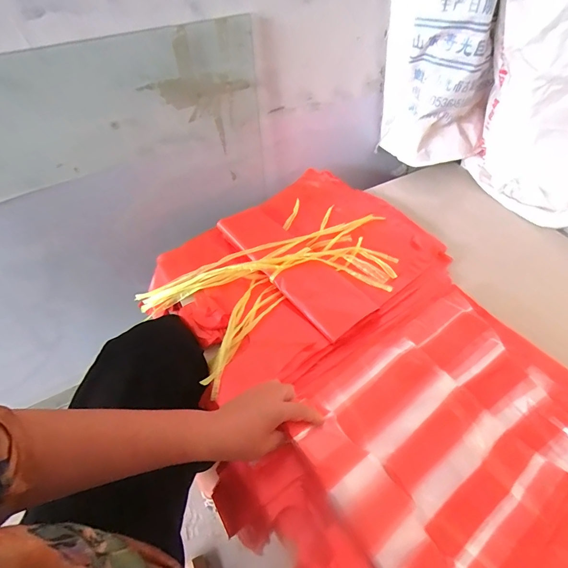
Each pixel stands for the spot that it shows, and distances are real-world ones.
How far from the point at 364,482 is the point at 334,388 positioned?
0.437 feet

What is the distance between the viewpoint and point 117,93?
633mm

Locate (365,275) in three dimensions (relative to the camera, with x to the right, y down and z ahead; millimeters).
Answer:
(157, -16, 683)

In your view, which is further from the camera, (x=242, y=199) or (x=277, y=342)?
(x=242, y=199)

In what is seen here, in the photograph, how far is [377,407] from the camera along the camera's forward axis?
51.9 cm

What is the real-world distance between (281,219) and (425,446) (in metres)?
0.505

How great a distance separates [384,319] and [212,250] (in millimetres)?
368

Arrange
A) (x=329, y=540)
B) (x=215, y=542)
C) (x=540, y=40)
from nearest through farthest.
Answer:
(x=329, y=540), (x=540, y=40), (x=215, y=542)

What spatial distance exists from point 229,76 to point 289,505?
69.2cm

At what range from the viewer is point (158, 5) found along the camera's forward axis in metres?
0.595

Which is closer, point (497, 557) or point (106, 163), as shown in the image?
point (497, 557)

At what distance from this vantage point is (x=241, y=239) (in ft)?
2.481

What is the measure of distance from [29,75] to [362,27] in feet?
2.008

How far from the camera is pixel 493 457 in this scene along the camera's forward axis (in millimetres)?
463

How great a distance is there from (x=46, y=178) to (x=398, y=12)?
0.734 meters

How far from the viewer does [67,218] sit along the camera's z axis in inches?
28.63

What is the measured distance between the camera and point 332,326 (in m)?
0.609

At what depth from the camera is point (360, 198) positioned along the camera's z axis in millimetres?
821

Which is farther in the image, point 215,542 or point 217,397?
point 215,542

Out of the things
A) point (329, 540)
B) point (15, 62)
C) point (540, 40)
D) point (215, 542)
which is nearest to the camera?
point (329, 540)

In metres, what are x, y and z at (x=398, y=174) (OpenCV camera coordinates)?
(0.290, -0.277, 0.905)

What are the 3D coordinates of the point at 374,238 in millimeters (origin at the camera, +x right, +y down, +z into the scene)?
(183, -93, 723)

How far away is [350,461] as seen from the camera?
45.8cm
